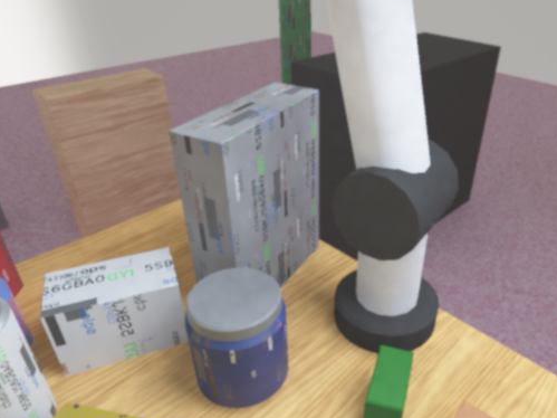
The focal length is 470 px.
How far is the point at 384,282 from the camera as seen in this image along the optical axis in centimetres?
44.1

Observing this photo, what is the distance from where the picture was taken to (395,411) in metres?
0.358

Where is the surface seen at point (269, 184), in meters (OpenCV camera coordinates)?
(-0.007, -0.024, 0.480)

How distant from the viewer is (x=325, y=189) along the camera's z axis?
75.44 inches

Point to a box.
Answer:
[113,311]

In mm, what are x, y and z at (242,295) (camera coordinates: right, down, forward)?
(-29, 75, 405)

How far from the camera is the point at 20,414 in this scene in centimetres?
39.1

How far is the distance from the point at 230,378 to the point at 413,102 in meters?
0.274

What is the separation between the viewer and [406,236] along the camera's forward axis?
38.2 cm

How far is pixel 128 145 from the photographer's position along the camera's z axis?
6.843 feet

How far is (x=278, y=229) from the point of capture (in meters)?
0.520

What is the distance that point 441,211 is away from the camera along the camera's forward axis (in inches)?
16.27
